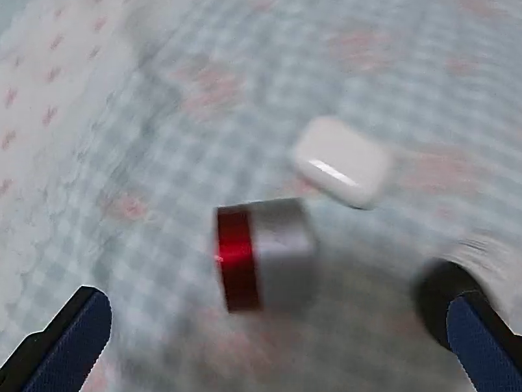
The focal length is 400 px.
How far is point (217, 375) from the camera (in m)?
0.185
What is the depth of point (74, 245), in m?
0.209
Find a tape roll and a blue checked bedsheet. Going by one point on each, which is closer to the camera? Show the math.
Tape roll: pixel (264, 240), depth: about 17.0 cm
Blue checked bedsheet: pixel (19, 90), depth: about 26.0 cm
Depths: 17.0 < 26.0
Closer: tape roll
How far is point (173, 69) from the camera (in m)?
0.271
